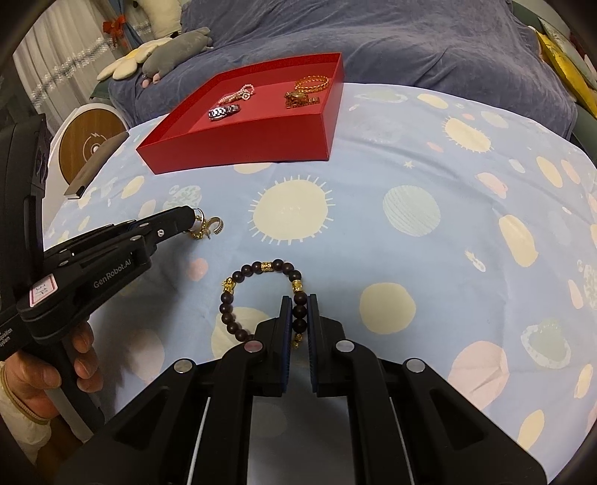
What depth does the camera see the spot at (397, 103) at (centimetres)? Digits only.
24.4
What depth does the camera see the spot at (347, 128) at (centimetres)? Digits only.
22.2
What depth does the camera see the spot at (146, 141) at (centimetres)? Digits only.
23.7
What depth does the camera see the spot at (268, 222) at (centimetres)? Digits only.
17.8
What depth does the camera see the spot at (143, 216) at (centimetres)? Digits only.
22.0
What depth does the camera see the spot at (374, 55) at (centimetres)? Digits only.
51.5
